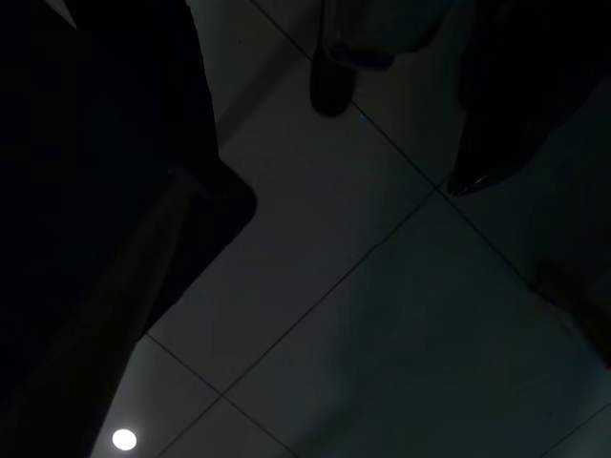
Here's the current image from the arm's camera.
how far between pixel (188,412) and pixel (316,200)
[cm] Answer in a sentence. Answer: My estimate is 53.2 cm.
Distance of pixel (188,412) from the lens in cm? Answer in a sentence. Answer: I'd estimate 79.9 cm.
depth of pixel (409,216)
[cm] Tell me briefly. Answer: Around 66.4 cm.
